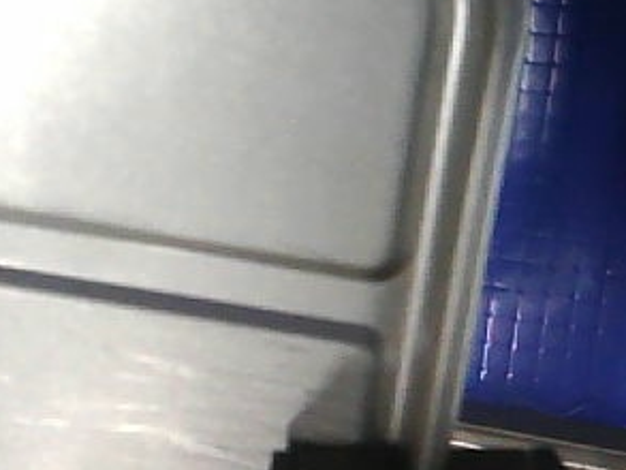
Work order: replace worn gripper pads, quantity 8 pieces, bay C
> Nearer to camera: point (x=548, y=82), or the point seen at (x=41, y=191)? Tell me briefly.
I'd say the point seen at (x=41, y=191).
> What is the Euclidean distance between point (x=287, y=458) and the point seen at (x=41, y=191) in centimetres? Tell me briefly.
About 4.3 centimetres apart.
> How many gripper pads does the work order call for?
The work order calls for 8 pieces.
> Estimate the camera's range to point (x=287, y=419). [centimetres] Tell me briefly.
Depth: 12.6 centimetres.
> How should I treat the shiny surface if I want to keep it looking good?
Gently, without scratching it.
> From this vantage point, how far off is point (x=276, y=107) in centimetres? Tell me briefly.
It's about 11.9 centimetres away.
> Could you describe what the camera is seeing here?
This is a blurry close-up of a pale, shiny surface with rounded ridges and dark lines running across it. A vivid blue area with a faint grid pattern fills the right side. Dark shapes, possibly part of the gripper, show along the bottom edge.
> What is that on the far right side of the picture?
It is a bright blue surface with a grid-like texture, though I can't tell exactly what it belongs to.
